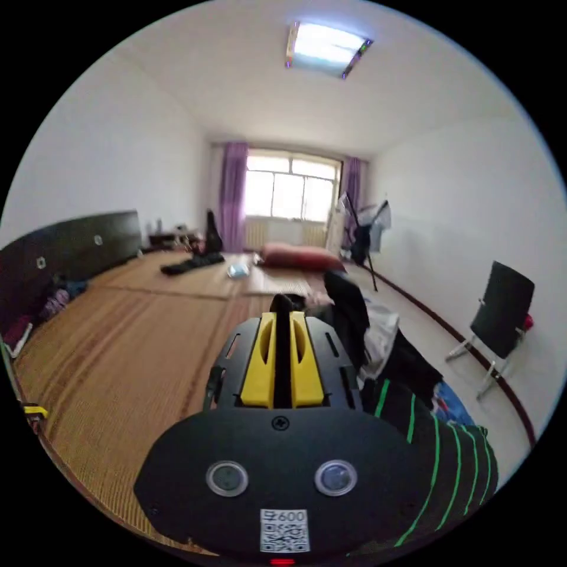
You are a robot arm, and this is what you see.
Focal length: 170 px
what is distance of the spot at pixel [385, 197] to the camera
Answer:
approx. 3.11 metres
Depth estimate for the spot at pixel [191, 266], please.
Answer:
approx. 1.26 metres
how far is the spot at pixel [384, 253] from the spot at pixel [240, 203] in real life
Answer:
approx. 3.73 metres
